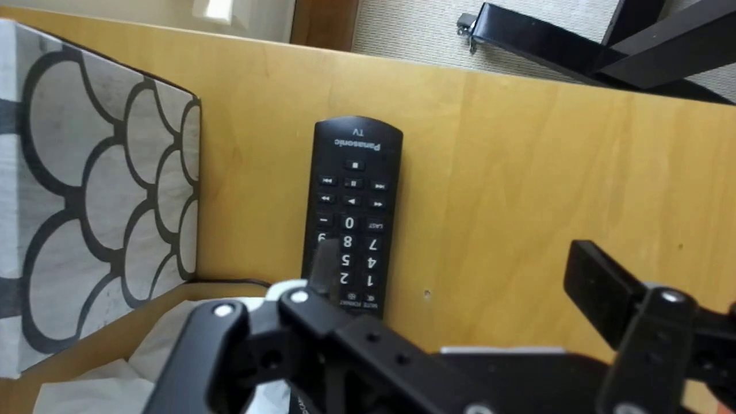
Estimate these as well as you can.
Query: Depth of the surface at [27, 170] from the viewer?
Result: 133 millimeters, roughly.
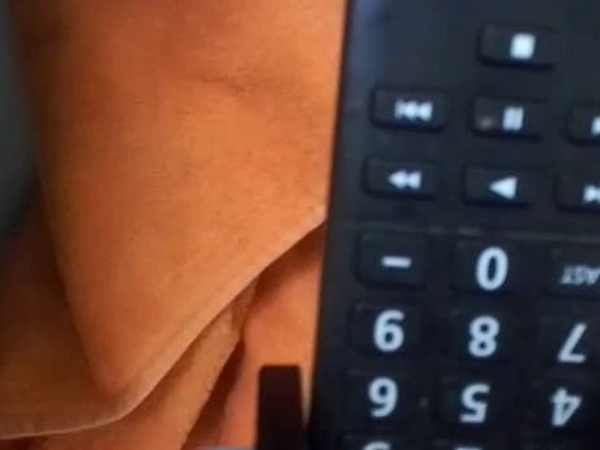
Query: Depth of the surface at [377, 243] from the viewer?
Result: 146 millimeters, roughly.
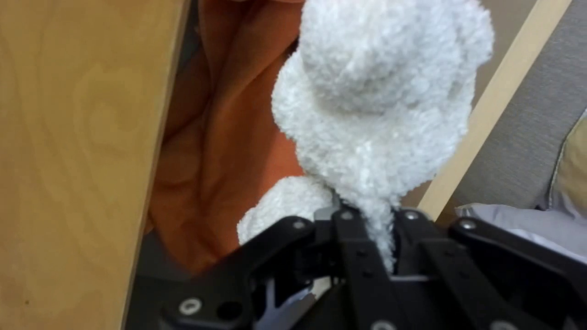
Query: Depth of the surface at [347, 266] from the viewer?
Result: 91 millimeters, roughly.
